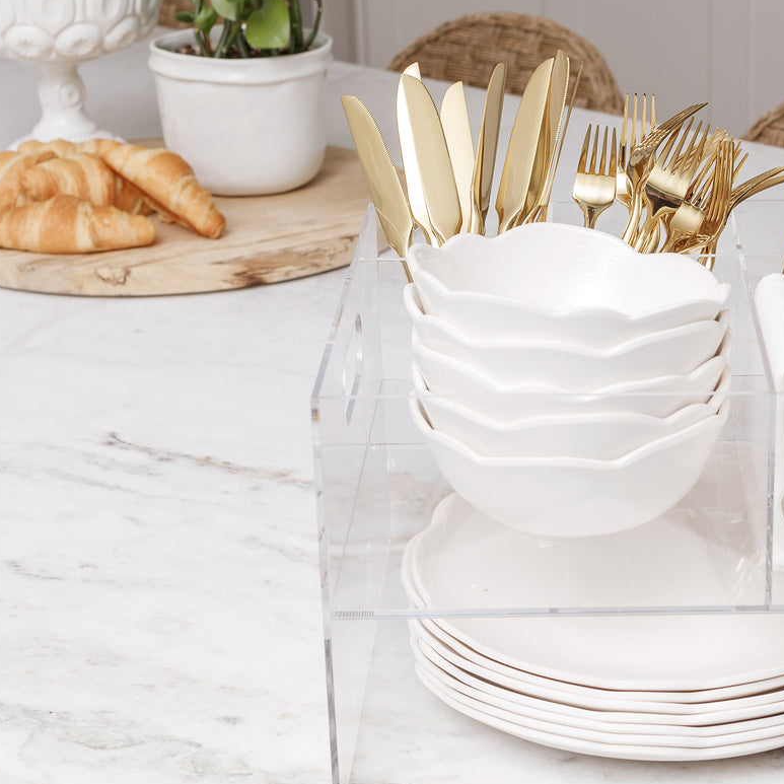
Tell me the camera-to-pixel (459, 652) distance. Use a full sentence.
The range from the camera to pixel (459, 652) is 1148 mm.
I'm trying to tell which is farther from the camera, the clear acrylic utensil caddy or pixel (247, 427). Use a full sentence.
Of the clear acrylic utensil caddy and pixel (247, 427), the one sitting further away is pixel (247, 427).
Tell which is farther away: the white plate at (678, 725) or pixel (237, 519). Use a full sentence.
Between the white plate at (678, 725) and pixel (237, 519), the greater distance from the camera belongs to pixel (237, 519).
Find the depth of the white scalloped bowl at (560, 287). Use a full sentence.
From the lens, the white scalloped bowl at (560, 287) is about 1179 mm away.
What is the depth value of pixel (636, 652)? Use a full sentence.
Looking through the camera, pixel (636, 652) is about 1147 mm away.
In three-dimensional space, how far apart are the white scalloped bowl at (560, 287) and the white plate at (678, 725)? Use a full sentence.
Taking depth into account, the white scalloped bowl at (560, 287) and the white plate at (678, 725) are 233 mm apart.
